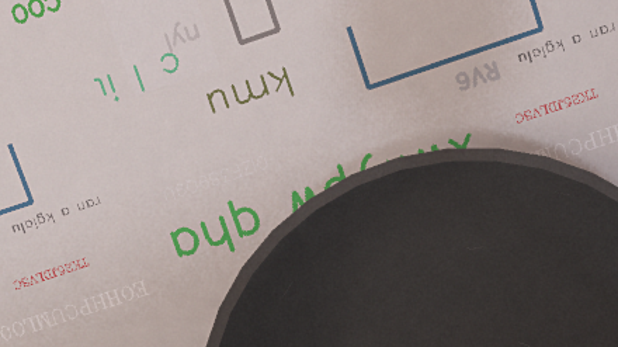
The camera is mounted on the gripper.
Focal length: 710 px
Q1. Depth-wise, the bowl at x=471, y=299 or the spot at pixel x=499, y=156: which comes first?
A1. the spot at pixel x=499, y=156

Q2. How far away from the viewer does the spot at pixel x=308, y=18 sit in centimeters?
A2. 20.6 centimetres

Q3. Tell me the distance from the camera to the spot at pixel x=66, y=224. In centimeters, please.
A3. 21.9 centimetres

